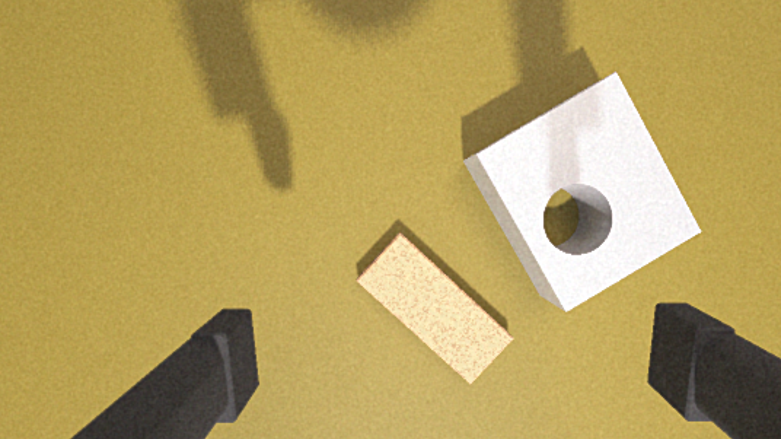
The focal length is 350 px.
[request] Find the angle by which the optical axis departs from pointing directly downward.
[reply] 3°
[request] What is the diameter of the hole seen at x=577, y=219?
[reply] 0.03 meters
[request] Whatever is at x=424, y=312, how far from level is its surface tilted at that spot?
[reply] 0°
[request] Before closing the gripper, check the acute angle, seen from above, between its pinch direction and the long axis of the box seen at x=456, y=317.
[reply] 44°
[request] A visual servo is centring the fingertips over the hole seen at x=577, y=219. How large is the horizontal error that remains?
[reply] 0.07 meters
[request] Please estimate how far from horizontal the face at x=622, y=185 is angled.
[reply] 0°
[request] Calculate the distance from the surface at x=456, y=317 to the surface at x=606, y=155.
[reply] 0.10 meters
